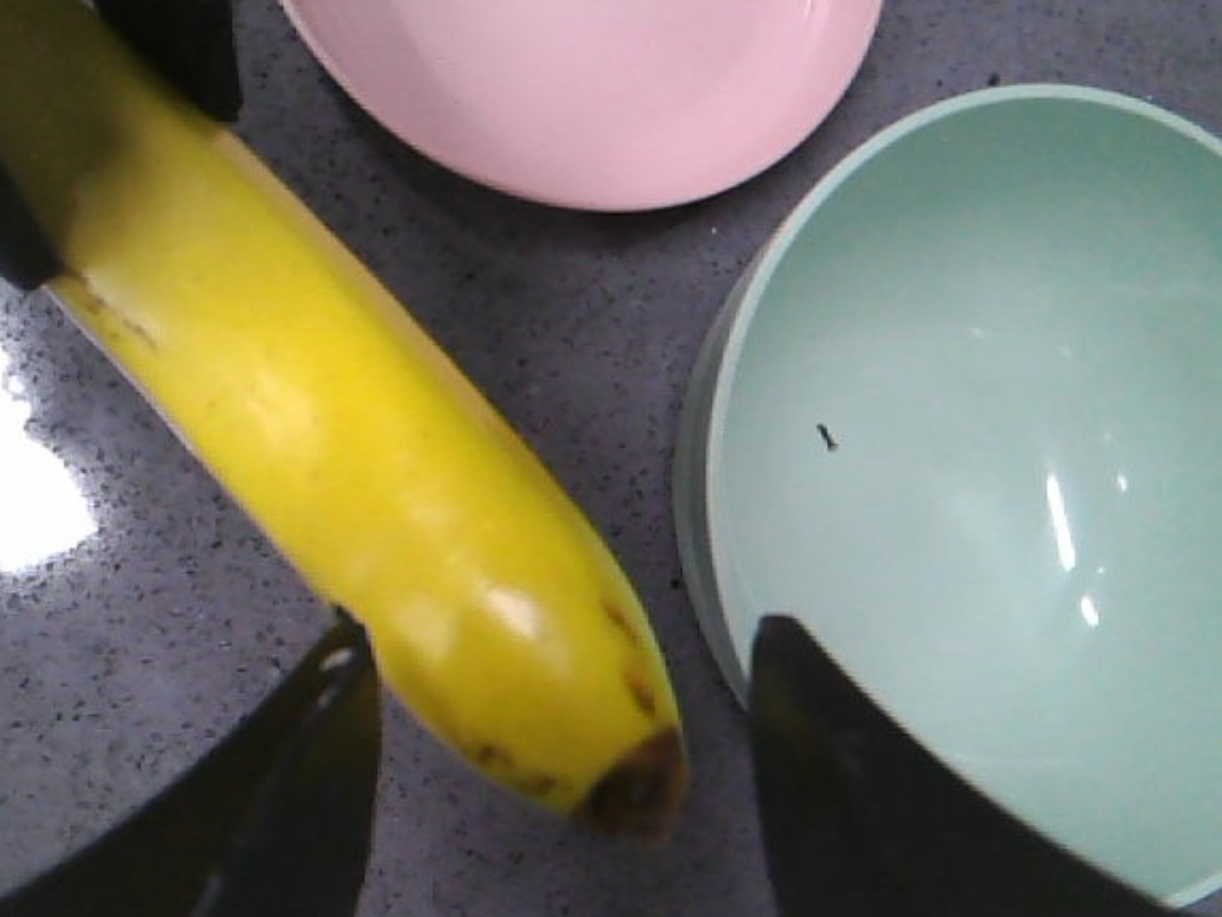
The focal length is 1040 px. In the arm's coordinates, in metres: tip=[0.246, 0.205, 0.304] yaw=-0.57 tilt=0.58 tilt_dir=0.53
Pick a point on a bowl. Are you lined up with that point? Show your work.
Bowl: pixel (986, 451)
Going straight down, the gripper lands at: (522, 675)
Offset right in the picture ≈ 0.193 m
Offset up in the picture ≈ 0.047 m
Picture right, in the arm's axes = (cos(yaw), sin(yaw)) = (cos(-0.57), sin(-0.57)) = (0.842, -0.540)
Picture up, in the arm's axes = (-sin(yaw), cos(yaw)) = (0.540, 0.842)
Move = offset right × picture right + offset up × picture up = 0.193 × (0.842, -0.540) + 0.047 × (0.540, 0.842) = (0.188, -0.065) m
New position = tip + move = (0.246, 0.205) + (0.188, -0.065) = (0.434, 0.140) m
Distance to move = √(0.188² + (-0.065)²) = 0.199 m
Lined up (within 0.02 m)? 0.199 ≥ 0.02, so no
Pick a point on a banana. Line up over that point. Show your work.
Banana: pixel (323, 387)
Going straight down, the gripper lands at: (522, 675)
Offset right in the picture ≈ -0.026 m
Offset up in the picture ≈ 0.040 m
Picture right, in the arm's axes = (cos(yaw), sin(yaw)) = (cos(-0.57), sin(-0.57)) = (0.842, -0.540)
Picture up, in the arm's axes = (-sin(yaw), cos(yaw)) = (0.540, 0.842)
Move = offset right × picture right + offset up × picture up = -0.026 × (0.842, -0.540) + 0.040 × (0.540, 0.842) = (0.000, 0.048) m
New position = tip + move = (0.246, 0.205) + (0.000, 0.048) = (0.246, 0.253) m
Distance to move = √(0.000² + 0.048²) = 0.048 m
Lined up to begin with (within 0.02 m)? 0.048 ≥ 0.02, so no
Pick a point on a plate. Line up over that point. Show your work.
Plate: pixel (579, 26)
Going straight down, the gripper lands at: (522, 675)
Offset right in the picture ≈ 0.059 m
Offset up in the picture ≈ 0.178 m
Picture right, in the arm's axes = (cos(yaw), sin(yaw)) = (cos(-0.57), sin(-0.57)) = (0.842, -0.540)
Picture up, in the arm's axes = (-sin(yaw), cos(yaw)) = (0.540, 0.842)
Move = offset right × picture right + offset up × picture up = 0.059 × (0.842, -0.540) + 0.178 × (0.540, 0.842) = (0.146, 0.118) m
New position = tip + move = (0.246, 0.205) + (0.146, 0.118) = (0.392, 0.323) m
Distance to move = √(0.146² + 0.118²) = 0.188 m
Lined up to begin with (within 0.02 m)? 0.188 ≥ 0.02, so no
